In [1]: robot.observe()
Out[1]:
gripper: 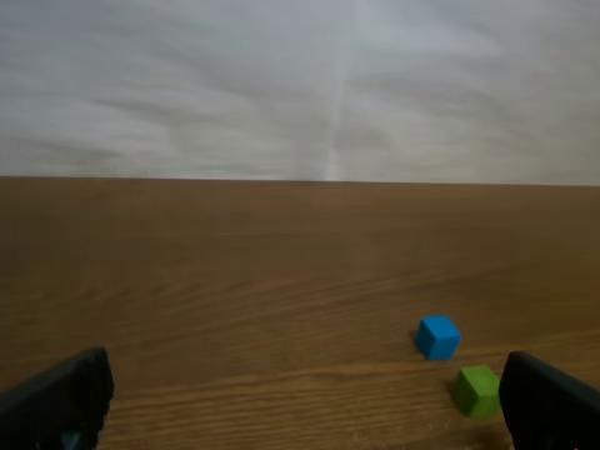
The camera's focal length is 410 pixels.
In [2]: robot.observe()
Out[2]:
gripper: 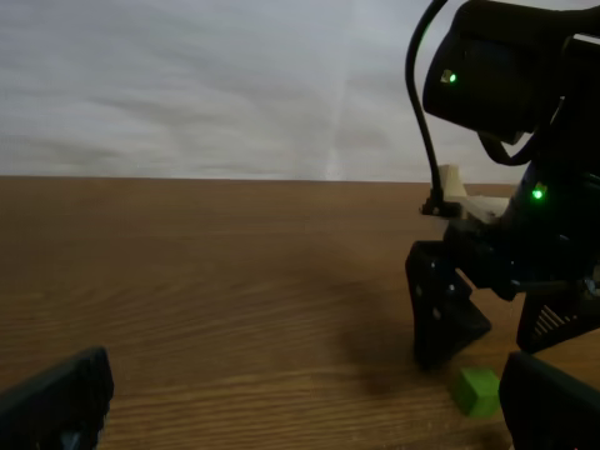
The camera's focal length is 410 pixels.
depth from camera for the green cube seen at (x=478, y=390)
Looks like 30.9 cm.

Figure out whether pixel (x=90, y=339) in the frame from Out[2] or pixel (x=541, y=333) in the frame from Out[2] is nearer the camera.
It looks like pixel (x=541, y=333) in the frame from Out[2] is nearer.

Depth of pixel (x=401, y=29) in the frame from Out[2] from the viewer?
The depth is 59.9 cm.

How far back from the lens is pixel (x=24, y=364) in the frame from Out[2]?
Its depth is about 29.9 cm.

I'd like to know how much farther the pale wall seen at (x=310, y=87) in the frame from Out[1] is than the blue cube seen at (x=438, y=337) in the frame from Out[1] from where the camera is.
The pale wall seen at (x=310, y=87) in the frame from Out[1] is 25.8 cm farther back.

